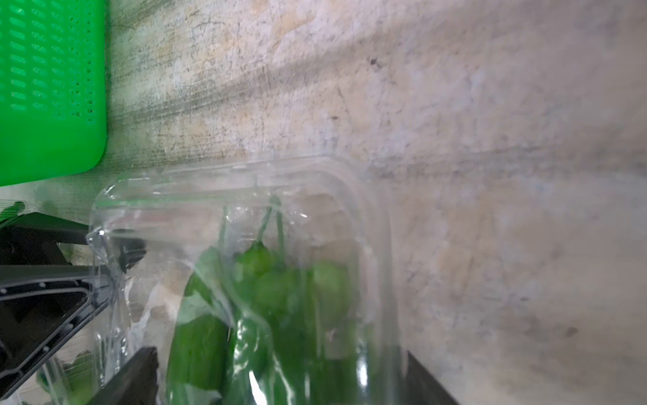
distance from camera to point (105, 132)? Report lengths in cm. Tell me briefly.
Looks like 23.1 cm.
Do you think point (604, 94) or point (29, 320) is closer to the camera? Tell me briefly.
Point (604, 94), I think.
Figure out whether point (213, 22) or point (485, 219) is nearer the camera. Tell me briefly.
point (485, 219)
